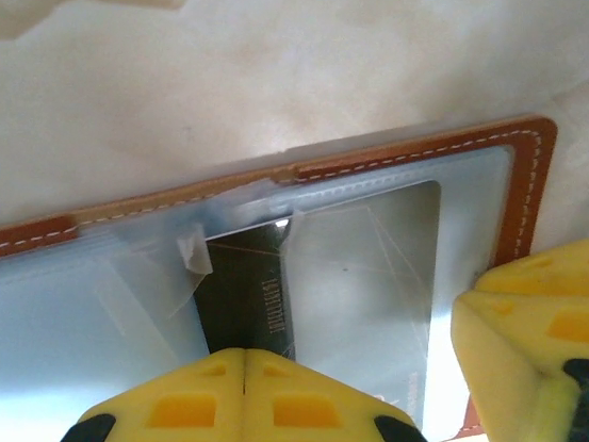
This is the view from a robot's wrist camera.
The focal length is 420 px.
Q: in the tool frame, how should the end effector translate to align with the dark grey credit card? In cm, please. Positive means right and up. [-0.1, +1.6]
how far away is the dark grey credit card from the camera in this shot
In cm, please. 9.1
